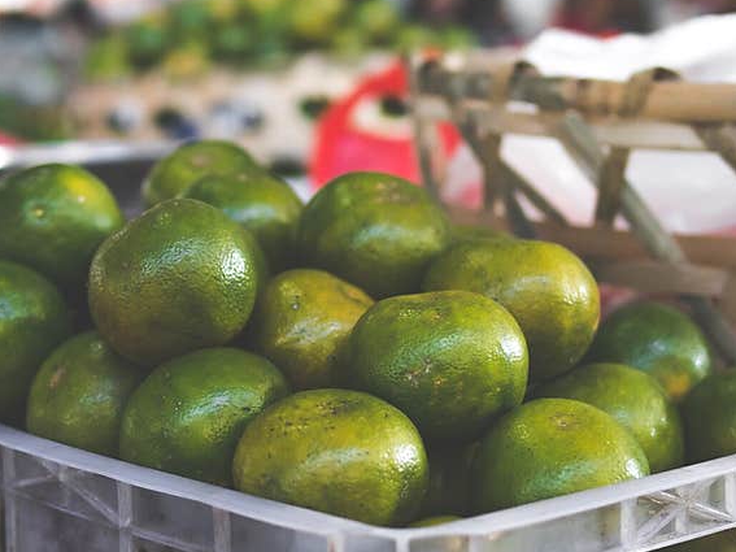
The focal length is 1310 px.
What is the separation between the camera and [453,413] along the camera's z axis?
0.72 metres

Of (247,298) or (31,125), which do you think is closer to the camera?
(247,298)

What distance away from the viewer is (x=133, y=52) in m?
3.03

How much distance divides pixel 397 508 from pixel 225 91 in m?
2.06

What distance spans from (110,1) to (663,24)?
2979 mm

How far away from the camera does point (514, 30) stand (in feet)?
11.7

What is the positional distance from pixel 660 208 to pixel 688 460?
13.9 inches

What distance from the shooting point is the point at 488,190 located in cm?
114

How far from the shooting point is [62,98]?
3668 mm

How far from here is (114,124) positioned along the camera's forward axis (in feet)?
8.93

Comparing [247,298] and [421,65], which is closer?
[247,298]

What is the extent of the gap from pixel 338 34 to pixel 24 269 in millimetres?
2039

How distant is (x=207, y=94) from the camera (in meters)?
2.68

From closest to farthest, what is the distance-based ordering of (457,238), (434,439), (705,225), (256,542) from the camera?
(256,542)
(434,439)
(457,238)
(705,225)

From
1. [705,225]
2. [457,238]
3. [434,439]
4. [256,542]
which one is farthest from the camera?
[705,225]

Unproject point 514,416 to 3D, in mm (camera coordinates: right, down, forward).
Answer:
(80, 77, 715)

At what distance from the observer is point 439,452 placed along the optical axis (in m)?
0.76

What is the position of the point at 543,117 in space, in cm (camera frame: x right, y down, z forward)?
(13, -12, 101)

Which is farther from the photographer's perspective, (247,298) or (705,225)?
(705,225)

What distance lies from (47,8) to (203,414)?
23.5 ft

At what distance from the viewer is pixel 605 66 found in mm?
1199

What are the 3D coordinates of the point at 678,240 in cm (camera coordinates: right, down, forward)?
(23, -3, 99)

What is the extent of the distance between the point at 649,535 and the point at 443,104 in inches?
23.0
